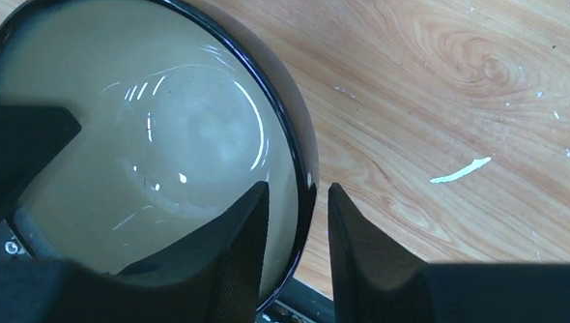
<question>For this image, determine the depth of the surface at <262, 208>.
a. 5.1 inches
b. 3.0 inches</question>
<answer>a. 5.1 inches</answer>
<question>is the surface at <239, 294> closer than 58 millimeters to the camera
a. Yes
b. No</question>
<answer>b. No</answer>
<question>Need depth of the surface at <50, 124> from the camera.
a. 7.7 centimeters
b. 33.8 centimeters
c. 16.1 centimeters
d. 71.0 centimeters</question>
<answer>c. 16.1 centimeters</answer>
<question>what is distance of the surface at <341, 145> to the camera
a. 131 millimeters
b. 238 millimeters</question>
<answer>b. 238 millimeters</answer>
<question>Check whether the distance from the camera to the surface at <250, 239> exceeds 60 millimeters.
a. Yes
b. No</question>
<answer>a. Yes</answer>
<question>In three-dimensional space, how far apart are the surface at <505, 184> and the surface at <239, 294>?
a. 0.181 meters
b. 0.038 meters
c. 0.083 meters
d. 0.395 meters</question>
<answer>a. 0.181 meters</answer>
